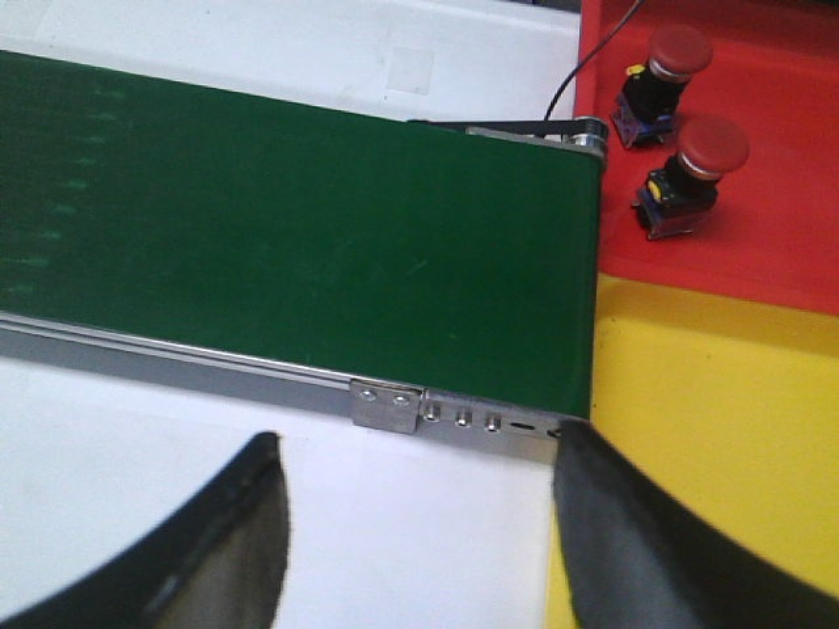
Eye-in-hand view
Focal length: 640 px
Question: Could a small rightward step, from the camera's view, help line the gripper up with the red button near (683, 51)?
Answer: yes

Question: Which way should the red button near (683, 51) be pushed to move it toward the middle of the photo, left or right?
Answer: left

Question: Pushing the red tray near (767, 243) from its left side in the image, would it travel toward the edge or the middle of the photo?
Answer: the edge

